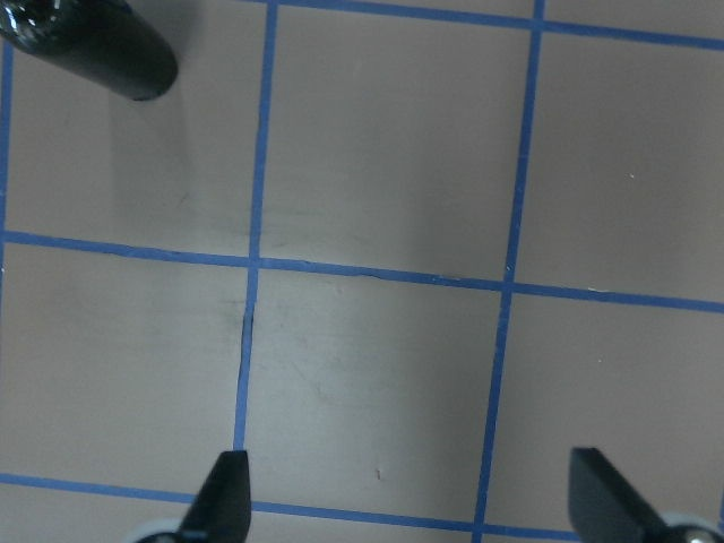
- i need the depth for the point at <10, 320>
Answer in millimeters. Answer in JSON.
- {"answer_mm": 501}
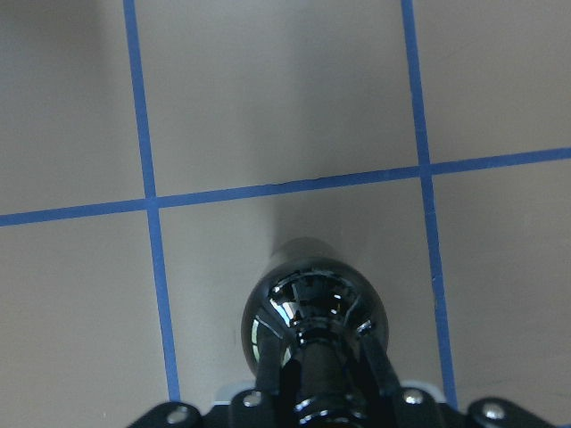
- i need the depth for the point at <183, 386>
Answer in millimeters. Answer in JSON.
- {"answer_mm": 365}
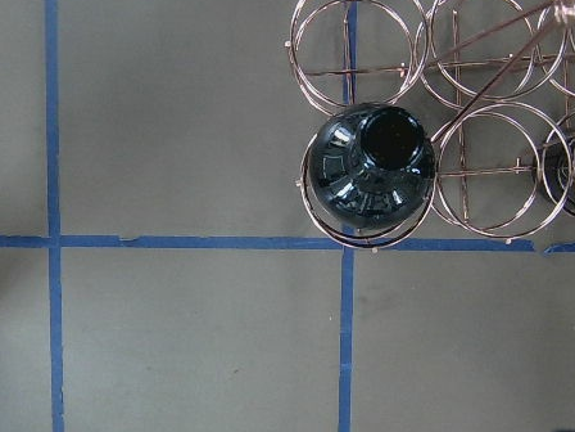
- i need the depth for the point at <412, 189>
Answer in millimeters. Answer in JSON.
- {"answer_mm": 318}
